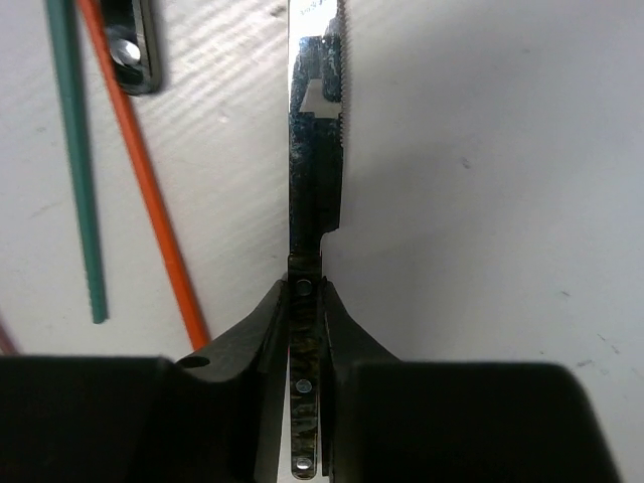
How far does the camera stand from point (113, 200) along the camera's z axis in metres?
0.136

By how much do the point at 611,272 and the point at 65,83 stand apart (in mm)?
195

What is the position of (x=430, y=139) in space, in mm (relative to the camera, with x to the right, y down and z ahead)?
(34, -35, 125)

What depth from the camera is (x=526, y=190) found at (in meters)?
0.131

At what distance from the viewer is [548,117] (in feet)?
0.400

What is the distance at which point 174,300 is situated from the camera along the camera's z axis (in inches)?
6.00

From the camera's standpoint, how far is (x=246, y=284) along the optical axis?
149 millimetres

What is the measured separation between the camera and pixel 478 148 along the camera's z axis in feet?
0.414

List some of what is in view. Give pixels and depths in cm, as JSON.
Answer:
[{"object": "serrated knife", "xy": [314, 121], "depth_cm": 11.9}]

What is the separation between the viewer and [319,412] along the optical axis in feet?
0.494

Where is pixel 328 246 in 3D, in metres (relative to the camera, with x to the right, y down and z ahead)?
(0.002, -0.001, 0.141)

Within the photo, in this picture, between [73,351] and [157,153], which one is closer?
[157,153]

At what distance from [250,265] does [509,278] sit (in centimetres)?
9.6

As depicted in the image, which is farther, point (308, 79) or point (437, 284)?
point (437, 284)

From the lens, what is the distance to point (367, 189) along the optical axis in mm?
133

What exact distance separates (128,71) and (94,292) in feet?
0.272

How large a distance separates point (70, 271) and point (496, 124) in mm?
160

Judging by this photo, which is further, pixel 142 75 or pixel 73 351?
pixel 73 351
